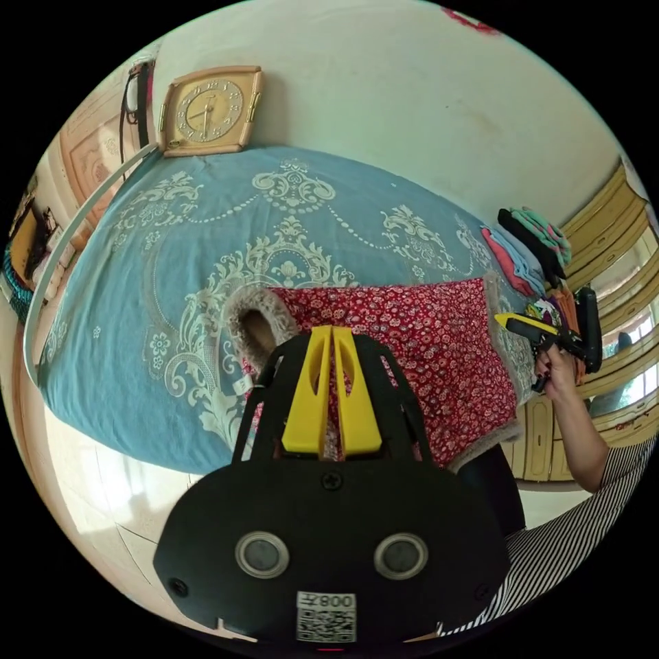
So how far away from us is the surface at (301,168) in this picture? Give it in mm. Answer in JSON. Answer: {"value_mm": 529}
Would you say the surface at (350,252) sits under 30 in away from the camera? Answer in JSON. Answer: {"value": true}
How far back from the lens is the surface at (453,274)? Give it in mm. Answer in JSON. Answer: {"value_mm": 560}
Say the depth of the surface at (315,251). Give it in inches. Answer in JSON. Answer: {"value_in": 16.6}
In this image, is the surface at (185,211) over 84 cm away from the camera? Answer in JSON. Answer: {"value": false}
